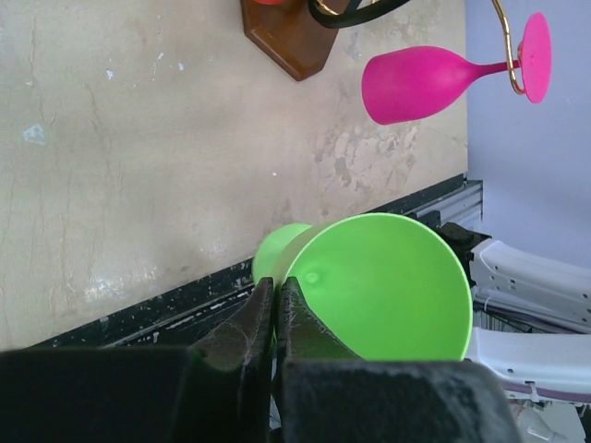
how far away is the spot at pixel 162,75 from the camera in this shot
A rough figure will do. Spell it out.
Three hundred sixty-two millimetres
Which would the camera see as farther away: the spot at pixel 483,27 or the spot at pixel 382,385?
The spot at pixel 483,27
What's the camera's distance to the spot at pixel 337,247? A rough figure will do. Spell it out.
One hundred ninety-seven millimetres
